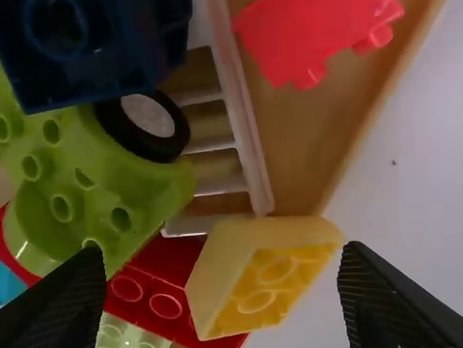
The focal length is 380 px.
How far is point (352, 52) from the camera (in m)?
0.111
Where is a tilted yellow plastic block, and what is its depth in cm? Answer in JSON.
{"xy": [261, 280], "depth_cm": 10.8}
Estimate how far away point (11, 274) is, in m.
0.164
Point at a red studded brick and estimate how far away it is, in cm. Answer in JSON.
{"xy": [166, 305], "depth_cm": 14.1}
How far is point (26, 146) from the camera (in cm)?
10.5
